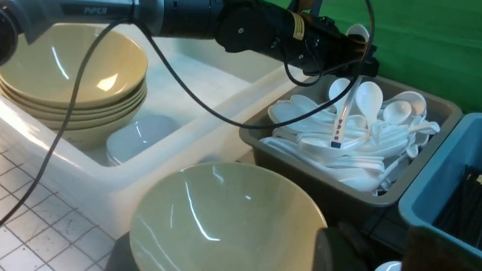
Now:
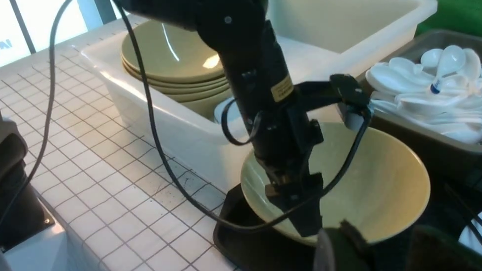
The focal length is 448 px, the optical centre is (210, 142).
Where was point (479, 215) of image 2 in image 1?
[376, 269]
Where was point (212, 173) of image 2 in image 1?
[100, 216]
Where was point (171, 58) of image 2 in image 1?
[59, 76]
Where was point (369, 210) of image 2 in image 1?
[268, 263]
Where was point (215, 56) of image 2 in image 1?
[114, 76]
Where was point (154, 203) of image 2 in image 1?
[27, 251]
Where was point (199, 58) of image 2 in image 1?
[92, 77]
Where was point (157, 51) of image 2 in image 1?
[43, 67]
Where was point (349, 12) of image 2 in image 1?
hidden
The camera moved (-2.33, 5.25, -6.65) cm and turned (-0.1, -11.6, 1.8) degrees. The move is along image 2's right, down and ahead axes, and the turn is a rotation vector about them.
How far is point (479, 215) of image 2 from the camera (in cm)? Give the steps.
In image 1: (376, 269)
Lens distortion: small
Corrected for the turn = (376, 269) rotated by (0.1, 11.6, -1.8) degrees = (494, 274)
Shift in y = 274 - 215 = 59 px
Pixels from centre = 274 - 142 = 132 px
Depth = (focal length * move down - pixels from centre * move ahead) / shift = (448 * 5.25 - 132 * (-6.65)) / 59 = (2352 - (-877.8)) / 59 = 3229.8 / 59 = 54.7 cm
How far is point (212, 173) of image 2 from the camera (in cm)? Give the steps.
In image 1: (100, 216)
Lens distortion: small
Corrected for the turn = (100, 216) rotated by (0.1, 11.6, -1.8) degrees = (195, 215)
Shift in y = 215 - 173 = 42 px
Pixels from centre = 215 - 142 = 73 px
Depth = (focal length * move down - pixels from centre * move ahead) / shift = (448 * 5.25 - 73 * (-6.65)) / 42 = (2352 - (-485.45)) / 42 = 2837.45 / 42 = 67.6 cm
